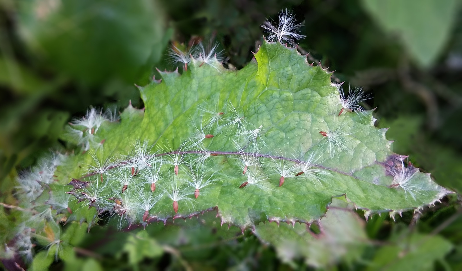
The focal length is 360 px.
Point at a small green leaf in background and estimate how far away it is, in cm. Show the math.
Pixel: (322, 244)
Edge pixels: (259, 237), (365, 232)
Size in pixels = sqrt((365 - 259)**2 + (237 - 232)**2) = 106 px
True size ~ 2.8 cm
Depth = focal length * true size / size in pixels = 360 * 2.8 / 106 = 9.5 cm
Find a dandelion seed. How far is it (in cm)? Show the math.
Pixel: (283, 28)
Edge pixels: (262, 27), (301, 25)
Size in pixels = sqrt((301 - 262)**2 + (27 - 25)**2) = 39 px
True size ~ 1.3 cm
Depth = focal length * true size / size in pixels = 360 * 1.3 / 39 = 12.0 cm
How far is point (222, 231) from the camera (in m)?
0.096
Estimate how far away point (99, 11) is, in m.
0.087
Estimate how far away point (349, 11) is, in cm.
13.1
